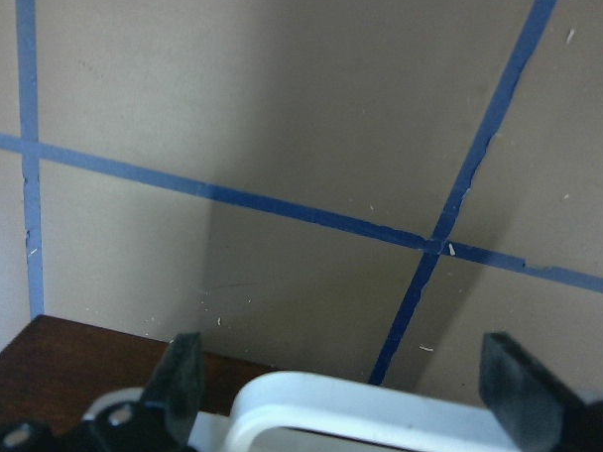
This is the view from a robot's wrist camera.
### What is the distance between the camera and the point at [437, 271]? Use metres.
Roughly 0.279 metres

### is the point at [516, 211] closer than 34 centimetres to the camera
Yes

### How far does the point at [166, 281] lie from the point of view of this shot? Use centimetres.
Roughly 29.8 centimetres

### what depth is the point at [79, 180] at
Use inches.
Roughly 10.6 inches

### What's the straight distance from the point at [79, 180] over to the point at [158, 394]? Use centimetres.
Roughly 19.7 centimetres

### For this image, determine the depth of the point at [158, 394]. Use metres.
Roughly 0.110 metres

